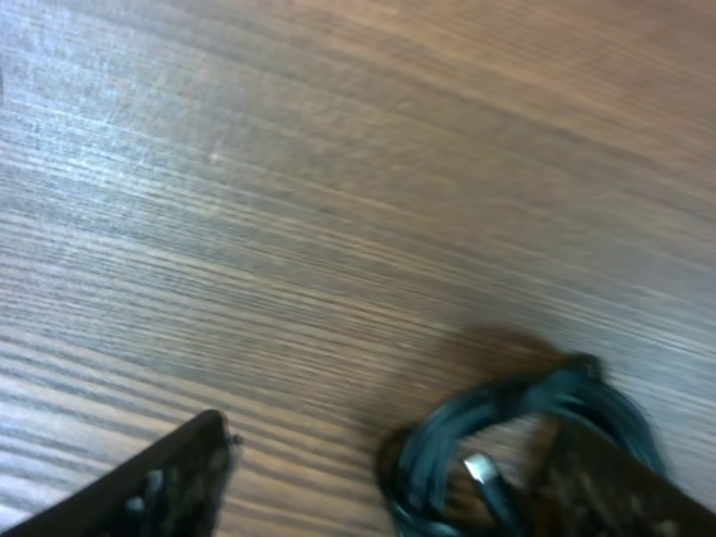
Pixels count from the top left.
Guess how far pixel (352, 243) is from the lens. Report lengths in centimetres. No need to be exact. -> Roughly 17 cm.
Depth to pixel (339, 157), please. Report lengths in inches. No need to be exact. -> Roughly 6 in.
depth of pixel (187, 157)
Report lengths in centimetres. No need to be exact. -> Roughly 16 cm.
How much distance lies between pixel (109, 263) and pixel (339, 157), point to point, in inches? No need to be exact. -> Roughly 3 in.
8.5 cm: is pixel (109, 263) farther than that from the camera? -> Yes.
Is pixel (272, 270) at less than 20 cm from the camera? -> Yes.
